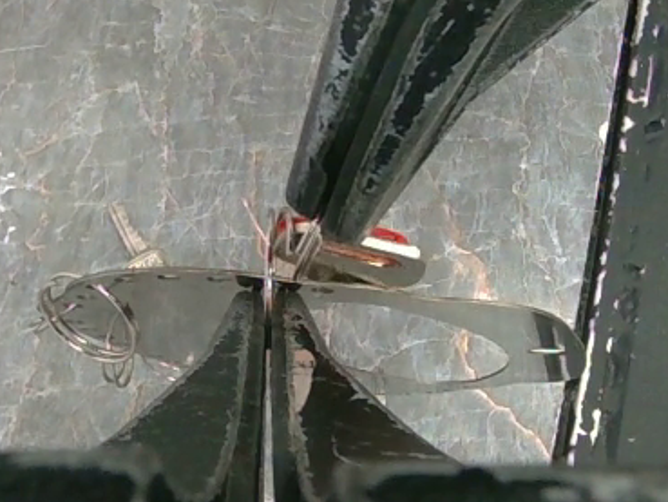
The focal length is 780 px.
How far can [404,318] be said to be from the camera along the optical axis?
1.246 ft

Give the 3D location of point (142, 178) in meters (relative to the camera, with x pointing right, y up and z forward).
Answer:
(-0.102, 0.038, 0.406)

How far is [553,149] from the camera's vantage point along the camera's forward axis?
40.4 cm

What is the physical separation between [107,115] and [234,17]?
0.298 ft

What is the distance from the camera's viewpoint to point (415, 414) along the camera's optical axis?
0.366 meters

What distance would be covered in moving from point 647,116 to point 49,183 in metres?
0.313

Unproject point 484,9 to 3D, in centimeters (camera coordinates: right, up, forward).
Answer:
(1.6, 2.5, 8.2)

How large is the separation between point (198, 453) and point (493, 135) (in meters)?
0.352

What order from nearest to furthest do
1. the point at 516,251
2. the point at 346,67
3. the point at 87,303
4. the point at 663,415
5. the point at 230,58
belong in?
the point at 346,67 → the point at 87,303 → the point at 663,415 → the point at 516,251 → the point at 230,58

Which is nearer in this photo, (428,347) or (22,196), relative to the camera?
(428,347)

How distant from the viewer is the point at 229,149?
410 mm

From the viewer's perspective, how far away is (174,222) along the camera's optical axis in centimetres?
39.8

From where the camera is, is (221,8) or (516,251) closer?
(516,251)

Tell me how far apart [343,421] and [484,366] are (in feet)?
0.964

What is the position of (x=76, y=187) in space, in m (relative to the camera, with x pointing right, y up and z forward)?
(-0.137, 0.034, 0.406)

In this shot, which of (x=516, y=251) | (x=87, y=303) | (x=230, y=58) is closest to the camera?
(x=87, y=303)

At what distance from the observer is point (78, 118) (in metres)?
0.419

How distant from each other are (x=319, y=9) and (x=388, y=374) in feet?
0.675

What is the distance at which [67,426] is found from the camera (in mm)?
368

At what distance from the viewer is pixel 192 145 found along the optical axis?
0.411 m

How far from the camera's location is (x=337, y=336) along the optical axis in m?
0.378

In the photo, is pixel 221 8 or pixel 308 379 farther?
pixel 221 8

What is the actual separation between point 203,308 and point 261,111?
27.3cm
